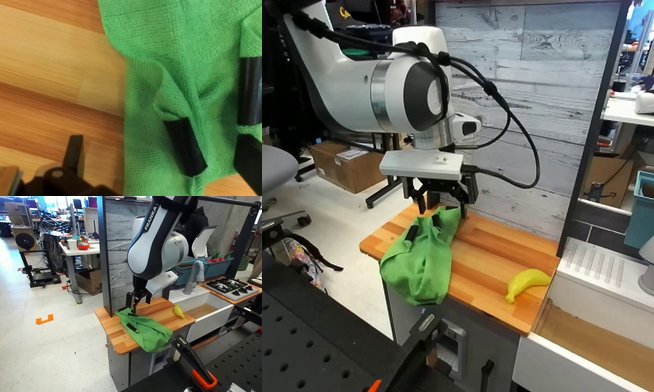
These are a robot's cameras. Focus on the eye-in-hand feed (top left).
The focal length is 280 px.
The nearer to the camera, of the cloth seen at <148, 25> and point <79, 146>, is point <79, 146>.
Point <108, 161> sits 0.249 m from the camera.
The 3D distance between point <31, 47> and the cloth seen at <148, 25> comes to 0.093 m.
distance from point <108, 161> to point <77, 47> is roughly 0.104 m
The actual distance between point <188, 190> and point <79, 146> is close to 0.121 m.
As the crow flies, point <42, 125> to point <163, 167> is 0.109 m.
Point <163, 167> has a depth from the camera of 0.216 m.
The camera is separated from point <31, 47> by 0.216 m.
